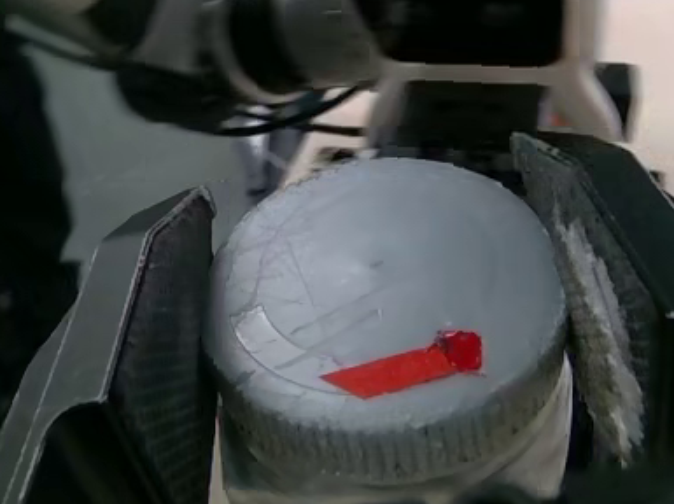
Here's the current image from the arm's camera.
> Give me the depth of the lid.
about 0.082 m
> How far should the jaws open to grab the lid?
about 0.042 m
